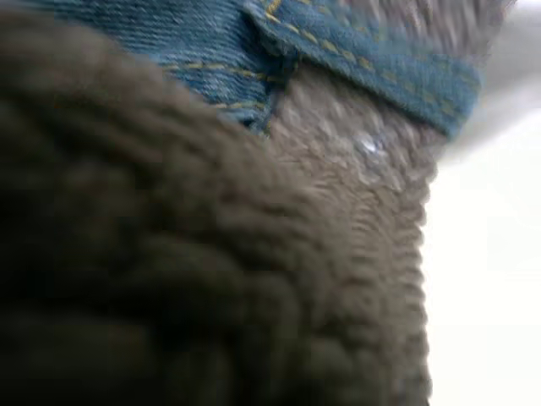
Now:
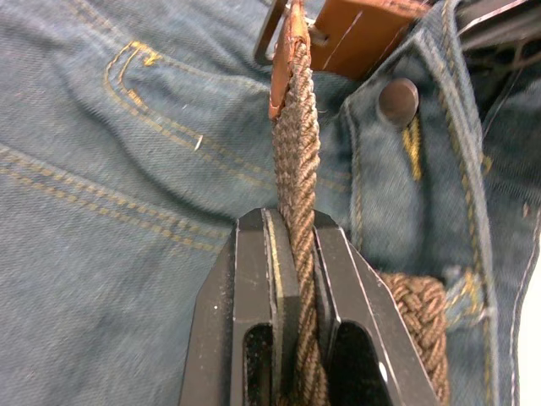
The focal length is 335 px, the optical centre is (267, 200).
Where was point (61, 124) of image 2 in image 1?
out of view
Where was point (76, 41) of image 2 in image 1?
out of view
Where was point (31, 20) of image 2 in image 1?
out of view
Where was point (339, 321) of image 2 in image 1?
moved
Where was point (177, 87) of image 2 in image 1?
out of view
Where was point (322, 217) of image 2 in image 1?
on the gripper
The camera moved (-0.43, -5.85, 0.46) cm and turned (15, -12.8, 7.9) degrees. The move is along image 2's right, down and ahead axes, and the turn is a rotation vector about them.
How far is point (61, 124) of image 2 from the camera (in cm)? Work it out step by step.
Match in image 1: out of view, so can't triangulate
Estimated depth ≈ 13.5 cm
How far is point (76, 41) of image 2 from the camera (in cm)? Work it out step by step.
Match in image 1: out of view, so can't triangulate
Estimated depth ≈ 15.0 cm
